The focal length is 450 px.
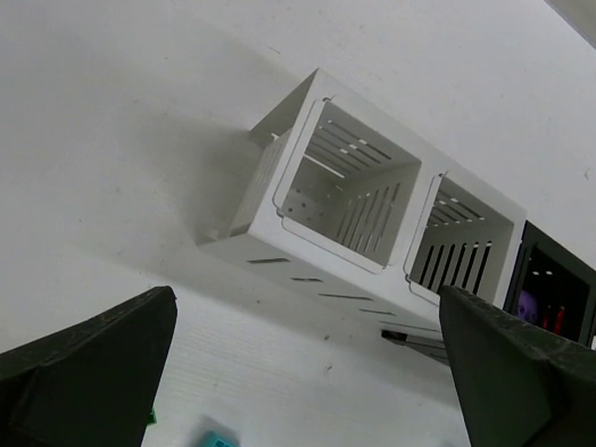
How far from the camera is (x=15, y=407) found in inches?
2.98

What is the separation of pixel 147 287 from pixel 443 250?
239 mm

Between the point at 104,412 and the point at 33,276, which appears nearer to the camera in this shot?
the point at 104,412

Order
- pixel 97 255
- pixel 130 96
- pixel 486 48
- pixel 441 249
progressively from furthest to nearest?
pixel 486 48
pixel 441 249
pixel 130 96
pixel 97 255

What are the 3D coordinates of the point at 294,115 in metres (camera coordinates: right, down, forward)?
(-0.002, -0.073, 0.305)

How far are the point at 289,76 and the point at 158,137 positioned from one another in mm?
128

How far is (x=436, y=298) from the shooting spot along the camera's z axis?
275mm

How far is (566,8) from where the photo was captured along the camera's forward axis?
23.07 inches

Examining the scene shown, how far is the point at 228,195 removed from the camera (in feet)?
1.191

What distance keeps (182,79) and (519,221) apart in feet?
0.911

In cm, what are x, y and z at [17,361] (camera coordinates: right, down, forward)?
(-5.5, 2.7, 8.8)

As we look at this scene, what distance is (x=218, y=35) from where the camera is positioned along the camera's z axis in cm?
37.6

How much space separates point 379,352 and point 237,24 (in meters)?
0.313

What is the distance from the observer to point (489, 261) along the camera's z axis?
0.315 metres

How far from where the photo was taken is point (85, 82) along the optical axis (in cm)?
33.0

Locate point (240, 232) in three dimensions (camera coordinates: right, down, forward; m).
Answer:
(-0.032, 0.005, 0.255)

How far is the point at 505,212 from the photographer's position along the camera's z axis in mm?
309

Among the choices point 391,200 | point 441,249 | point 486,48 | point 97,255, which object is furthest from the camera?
point 486,48

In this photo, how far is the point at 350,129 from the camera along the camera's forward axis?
10.95 inches

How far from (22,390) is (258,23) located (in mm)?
374

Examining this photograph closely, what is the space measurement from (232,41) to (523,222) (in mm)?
273

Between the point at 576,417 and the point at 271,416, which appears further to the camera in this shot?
the point at 271,416

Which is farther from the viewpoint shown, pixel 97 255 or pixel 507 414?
pixel 97 255
